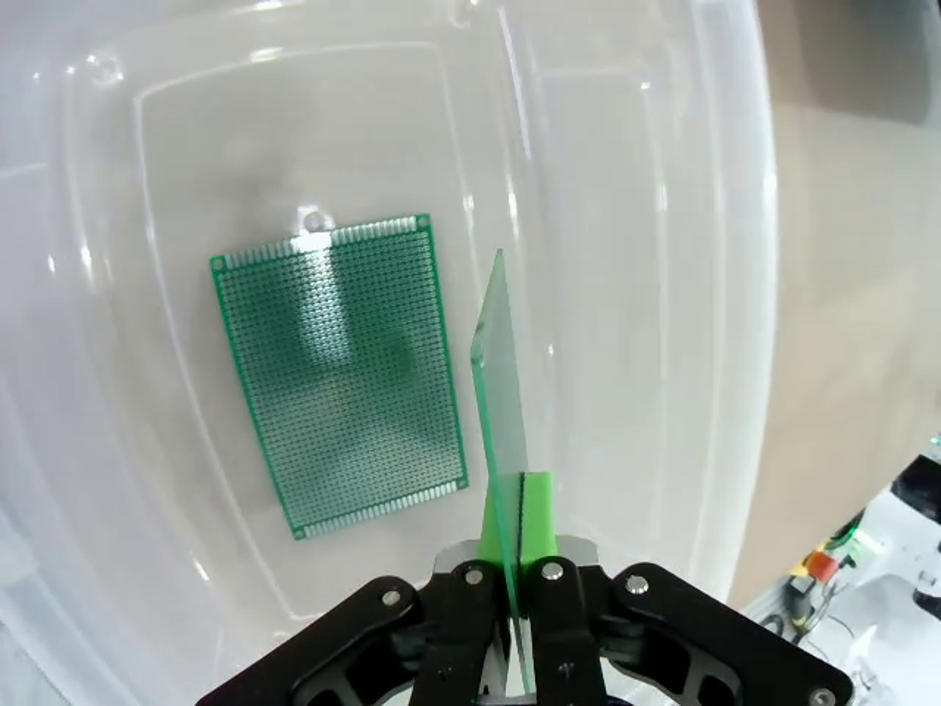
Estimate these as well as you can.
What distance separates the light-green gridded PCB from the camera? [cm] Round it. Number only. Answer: 19
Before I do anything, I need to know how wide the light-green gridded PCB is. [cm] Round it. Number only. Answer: 8
